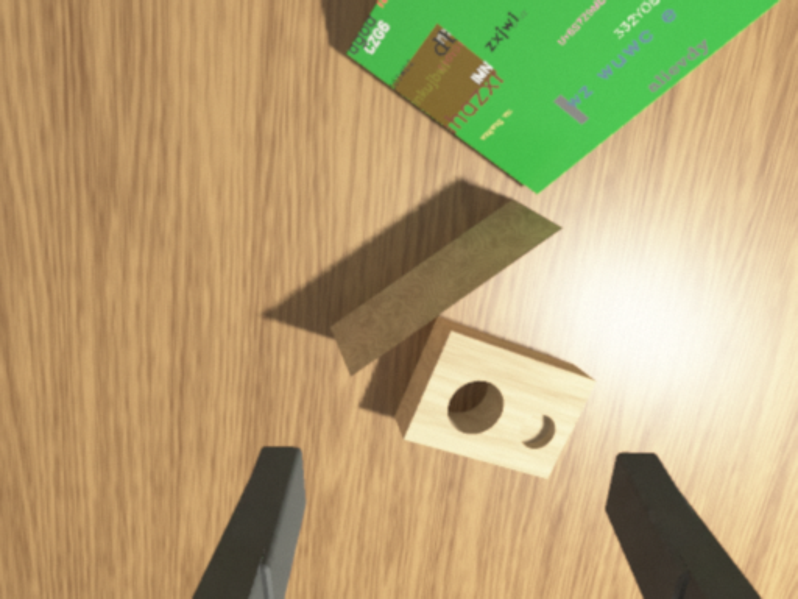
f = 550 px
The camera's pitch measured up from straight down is 19 degrees.
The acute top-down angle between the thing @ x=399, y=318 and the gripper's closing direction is 34 degrees.
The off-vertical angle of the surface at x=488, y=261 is 13 degrees.
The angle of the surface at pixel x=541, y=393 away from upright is 90 degrees.
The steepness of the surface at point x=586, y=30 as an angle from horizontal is 42 degrees.
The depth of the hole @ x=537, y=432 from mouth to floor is 0.8 cm.
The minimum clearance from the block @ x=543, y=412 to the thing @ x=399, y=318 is 2.4 cm.
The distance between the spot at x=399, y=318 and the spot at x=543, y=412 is 12.1 cm.
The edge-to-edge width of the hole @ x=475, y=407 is 3.8 cm.
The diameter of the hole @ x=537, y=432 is 2.6 cm.
